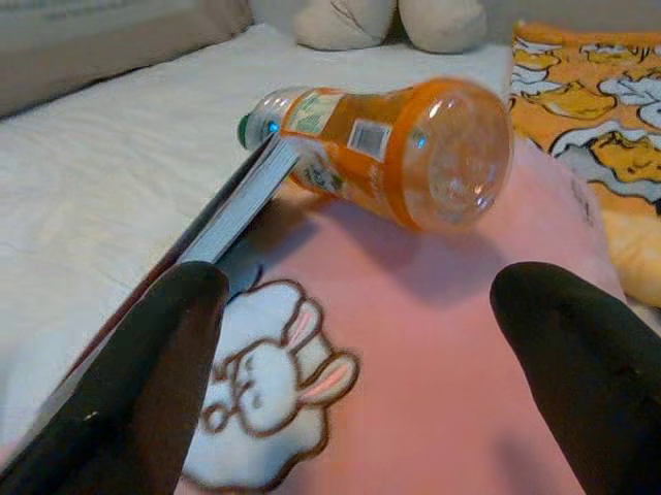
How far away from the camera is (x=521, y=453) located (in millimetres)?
137

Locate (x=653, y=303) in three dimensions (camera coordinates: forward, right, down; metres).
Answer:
(0.306, 0.239, 0.042)

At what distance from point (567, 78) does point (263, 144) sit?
0.76 meters

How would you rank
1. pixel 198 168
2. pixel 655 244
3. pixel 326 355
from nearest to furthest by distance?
pixel 326 355 → pixel 655 244 → pixel 198 168

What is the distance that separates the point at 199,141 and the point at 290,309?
511 mm

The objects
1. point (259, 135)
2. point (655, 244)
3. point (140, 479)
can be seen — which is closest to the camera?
point (140, 479)

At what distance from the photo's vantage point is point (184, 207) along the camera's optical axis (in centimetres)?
47.1

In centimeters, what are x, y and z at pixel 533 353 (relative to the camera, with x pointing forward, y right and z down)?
(8.7, 4.3, 2.2)

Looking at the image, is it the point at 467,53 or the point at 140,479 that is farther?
the point at 467,53

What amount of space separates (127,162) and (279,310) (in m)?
0.49

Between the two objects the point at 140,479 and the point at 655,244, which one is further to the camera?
the point at 655,244

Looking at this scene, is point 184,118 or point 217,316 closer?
point 217,316

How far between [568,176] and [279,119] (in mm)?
191

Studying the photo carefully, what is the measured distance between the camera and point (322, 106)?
7.29 inches

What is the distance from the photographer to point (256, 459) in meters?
0.14

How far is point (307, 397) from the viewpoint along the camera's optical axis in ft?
0.48

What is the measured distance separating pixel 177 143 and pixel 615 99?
2.222 ft

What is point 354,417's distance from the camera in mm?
142

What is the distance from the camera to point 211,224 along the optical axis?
167mm

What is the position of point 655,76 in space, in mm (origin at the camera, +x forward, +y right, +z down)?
(726, 570, -294)

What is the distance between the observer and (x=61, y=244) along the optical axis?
0.42 meters

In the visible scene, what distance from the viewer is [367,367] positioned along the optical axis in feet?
0.50

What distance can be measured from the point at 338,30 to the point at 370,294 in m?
0.96
